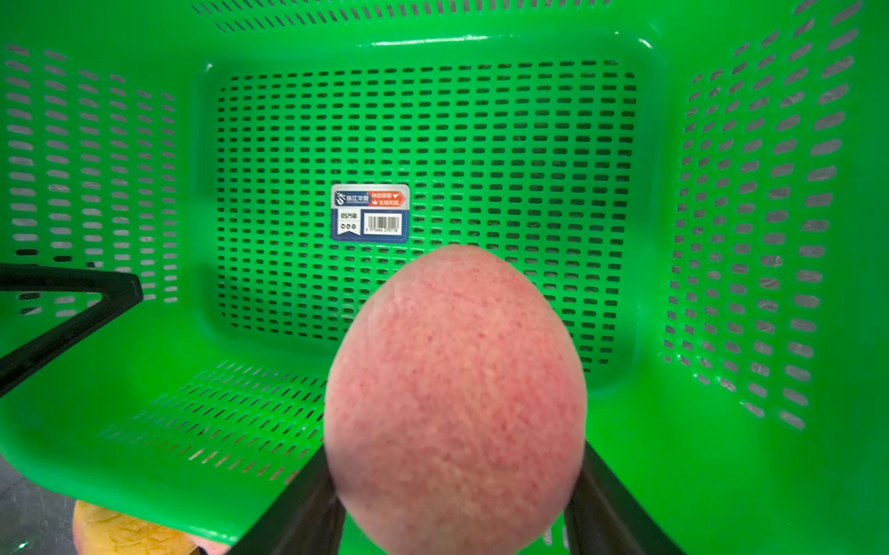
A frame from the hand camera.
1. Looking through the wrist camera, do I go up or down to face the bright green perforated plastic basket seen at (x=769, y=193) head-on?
up
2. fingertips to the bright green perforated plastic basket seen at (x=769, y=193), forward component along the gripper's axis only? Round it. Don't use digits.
five centimetres
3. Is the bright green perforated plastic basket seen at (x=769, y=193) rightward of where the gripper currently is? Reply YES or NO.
YES
